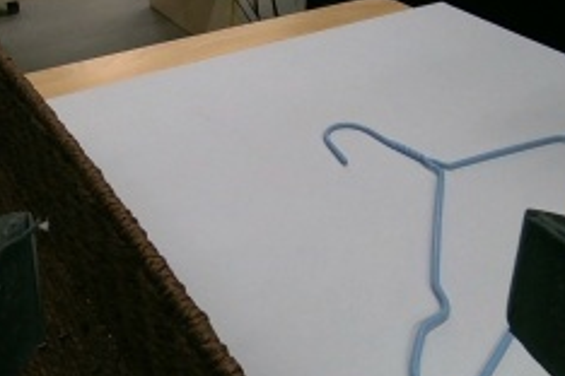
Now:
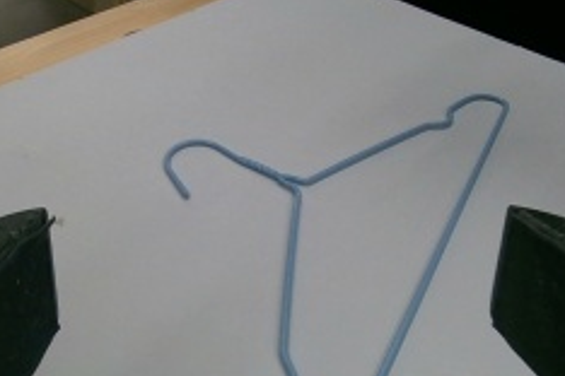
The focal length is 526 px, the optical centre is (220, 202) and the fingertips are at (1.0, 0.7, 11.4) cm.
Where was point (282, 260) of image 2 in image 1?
[430, 220]
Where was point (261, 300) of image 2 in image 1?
[414, 245]
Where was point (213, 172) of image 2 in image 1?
[366, 149]
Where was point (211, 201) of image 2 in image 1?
[366, 170]
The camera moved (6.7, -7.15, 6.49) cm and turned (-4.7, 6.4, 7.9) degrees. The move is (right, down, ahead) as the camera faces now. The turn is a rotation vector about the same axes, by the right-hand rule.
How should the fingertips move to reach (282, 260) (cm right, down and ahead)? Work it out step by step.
In image 1: (430, 220)
Lens distortion: small
Corrected for the turn = (430, 220) rotated by (4.7, -6.4, -7.9) degrees = (363, 153)
Shift in y = 153 - 260 = -107 px
Pixels from centre = 153 - 202 = -49 px
Depth = (focal length * move down - pixels from centre * move ahead) / shift = (526 * (-7.15) - (-49) * 6.49) / (-107) = (-3760.9 - (-318.01)) / (-107) = -3442.89 / (-107) = 32.2 cm
Right of the camera = (x - centre x) * depth / focal length = (282 - 220) * 32.2 / 526 = 3.8 cm
Down from the camera = (y - centre y) * depth / focal length = (260 - 202) * 32.2 / 526 = 3.6 cm
From the fingertips = (right, down, depth) - fingertips = (3.8, 3.6, 32.2) - (1.0, 0.7, 11.4) = (2.8, 2.9, 20.8) cm
Between the fingers? no
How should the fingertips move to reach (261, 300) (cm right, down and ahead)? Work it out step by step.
In image 1: (414, 245)
Lens distortion: small
Corrected for the turn = (414, 245) rotated by (4.7, -6.4, -7.9) degrees = (351, 179)
Shift in y = 179 - 300 = -121 px
Pixels from centre = 179 - 202 = -23 px
Depth = (focal length * move down - pixels from centre * move ahead) / shift = (526 * (-7.15) - (-23) * 6.49) / (-121) = (-3760.9 - (-149.27)) / (-121) = -3611.63 / (-121) = 29.8 cm
Right of the camera = (x - centre x) * depth / focal length = (261 - 220) * 29.8 / 526 = 2.3 cm
Down from the camera = (y - centre y) * depth / focal length = (300 - 202) * 29.8 / 526 = 5.6 cm
From the fingertips = (right, down, depth) - fingertips = (2.3, 5.6, 29.8) - (1.0, 0.7, 11.4) = (1.3, 4.9, 18.4) cm
Between the fingers? no
